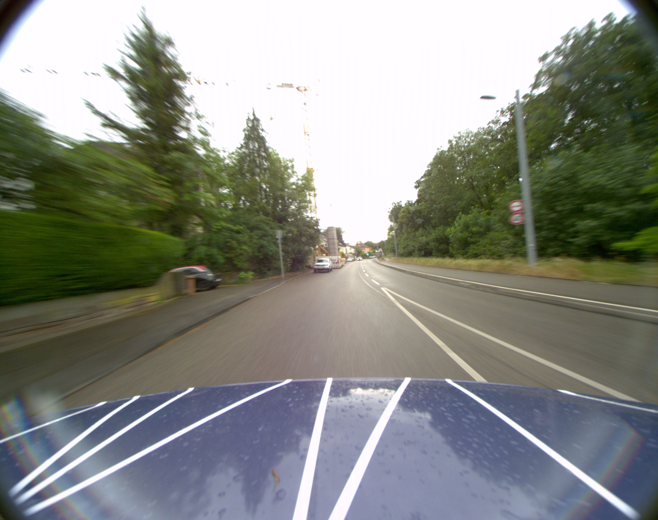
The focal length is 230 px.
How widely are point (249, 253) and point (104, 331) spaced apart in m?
10.5

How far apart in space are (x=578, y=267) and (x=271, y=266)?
18.8 m

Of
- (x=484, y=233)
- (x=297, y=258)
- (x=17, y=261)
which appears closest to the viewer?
(x=17, y=261)

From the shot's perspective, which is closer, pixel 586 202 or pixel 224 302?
pixel 224 302

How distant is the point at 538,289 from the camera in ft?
27.2

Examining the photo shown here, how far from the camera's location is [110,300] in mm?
6653

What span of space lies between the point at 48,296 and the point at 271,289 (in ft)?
28.2

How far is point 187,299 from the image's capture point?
10.0 metres

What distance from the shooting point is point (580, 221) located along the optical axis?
11.3 metres

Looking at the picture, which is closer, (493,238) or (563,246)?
(563,246)

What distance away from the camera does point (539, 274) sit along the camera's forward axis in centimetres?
1038

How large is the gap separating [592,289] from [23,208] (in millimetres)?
17799

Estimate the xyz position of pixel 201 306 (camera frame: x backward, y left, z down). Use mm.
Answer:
(-8365, 4666, 1595)

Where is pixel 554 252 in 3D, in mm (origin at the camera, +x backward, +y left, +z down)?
(-12070, -11718, -518)

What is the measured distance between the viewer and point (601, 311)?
5528mm

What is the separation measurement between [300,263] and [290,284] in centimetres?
1623

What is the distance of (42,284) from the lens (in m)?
4.71

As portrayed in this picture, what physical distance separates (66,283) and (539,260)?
1744cm

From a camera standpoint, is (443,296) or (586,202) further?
(586,202)

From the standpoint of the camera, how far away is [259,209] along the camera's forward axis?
788 inches

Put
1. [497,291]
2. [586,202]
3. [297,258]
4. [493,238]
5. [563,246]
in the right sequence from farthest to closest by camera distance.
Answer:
[297,258] > [493,238] > [563,246] > [586,202] > [497,291]

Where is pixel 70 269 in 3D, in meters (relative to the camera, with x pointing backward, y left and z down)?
(-5.10, 5.74, 0.15)

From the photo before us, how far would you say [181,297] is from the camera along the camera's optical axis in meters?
9.63
